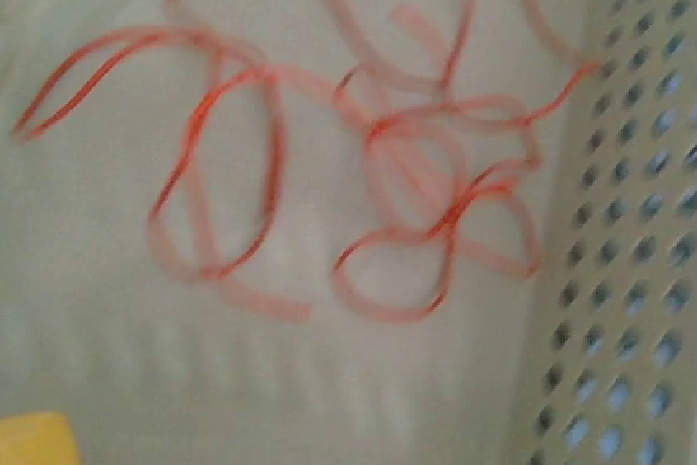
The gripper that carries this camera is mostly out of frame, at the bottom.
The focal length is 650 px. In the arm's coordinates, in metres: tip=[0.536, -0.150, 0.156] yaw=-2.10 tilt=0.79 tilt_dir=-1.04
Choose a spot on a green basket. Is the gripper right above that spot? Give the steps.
Green basket: at (653, 216)
Where the gripper would land: (225, 391)
Gap right in the picture ≈ 0.122 m
Gap up in the picture ≈ 0.054 m
Picture right, in the arm's axes = (cos(yaw), sin(yaw)) = (cos(-2.10), sin(-2.10)) = (-0.505, -0.863)
Picture up, in the arm's axes = (-sin(yaw), cos(yaw)) = (0.863, -0.505)
Move = gap right · picture right + gap up · picture up = 0.122 · (-0.505, -0.863) + 0.054 · (0.863, -0.505) = (-0.015, -0.133) m
New position = tip + move = (0.536, -0.150) + (-0.015, -0.133) = (0.521, -0.283) m
Distance to move = √((-0.015)² + (-0.133)²) = 0.134 m
Lined up (within 0.02 m)? 0.134 ≥ 0.02, so no
